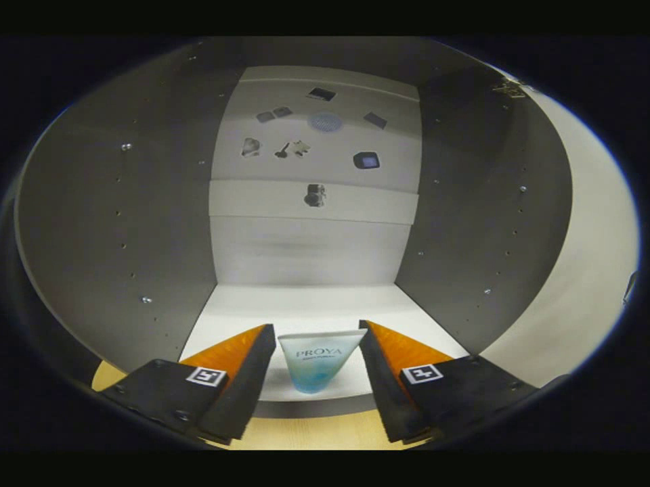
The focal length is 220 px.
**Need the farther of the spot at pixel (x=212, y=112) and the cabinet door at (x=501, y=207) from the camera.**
spot at pixel (x=212, y=112)

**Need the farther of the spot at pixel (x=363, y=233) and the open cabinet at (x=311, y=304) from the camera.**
spot at pixel (x=363, y=233)

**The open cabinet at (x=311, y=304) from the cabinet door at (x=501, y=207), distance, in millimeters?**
340

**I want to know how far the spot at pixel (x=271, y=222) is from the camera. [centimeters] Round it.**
38

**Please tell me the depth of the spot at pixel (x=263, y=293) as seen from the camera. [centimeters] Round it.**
38

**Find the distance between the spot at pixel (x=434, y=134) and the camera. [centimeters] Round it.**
33

